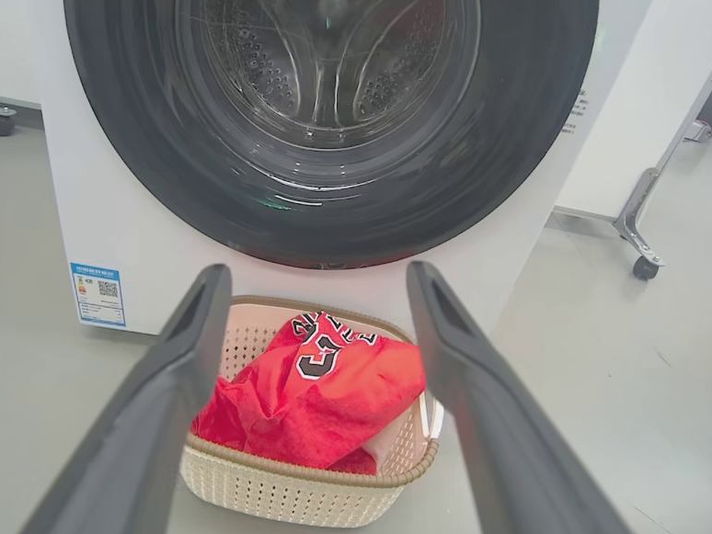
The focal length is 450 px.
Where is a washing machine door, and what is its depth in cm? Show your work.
Position in the image: (126, 59)
Endpoints: (78, 72), (584, 72)
Span in pixels = 584 − 78 = 506 px
Real span ≈ 49.1 cm
Distance from the camera = focal length × real span ÷ span in pixels = 450 × 49.1 ÷ 506 = 43.7 cm
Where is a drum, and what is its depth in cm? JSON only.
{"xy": [272, 72], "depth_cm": 50.7}
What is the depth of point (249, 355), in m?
0.562
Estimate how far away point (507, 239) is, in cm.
54.6
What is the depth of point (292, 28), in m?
0.487
